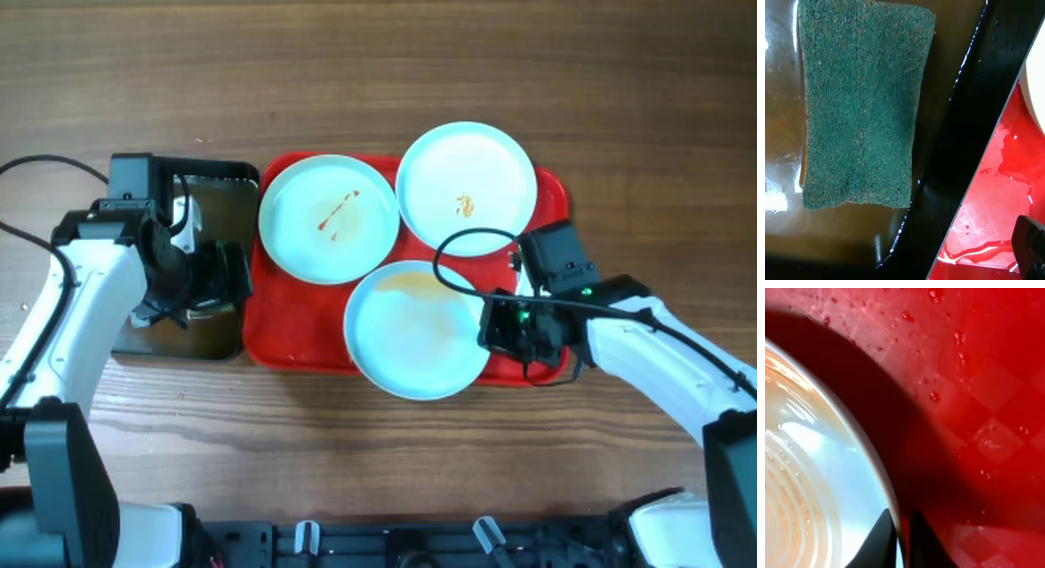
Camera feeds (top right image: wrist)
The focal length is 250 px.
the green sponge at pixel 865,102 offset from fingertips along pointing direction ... 5.8 centimetres
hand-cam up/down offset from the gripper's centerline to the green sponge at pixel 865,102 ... up 3.2 centimetres
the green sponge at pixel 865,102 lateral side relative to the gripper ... left
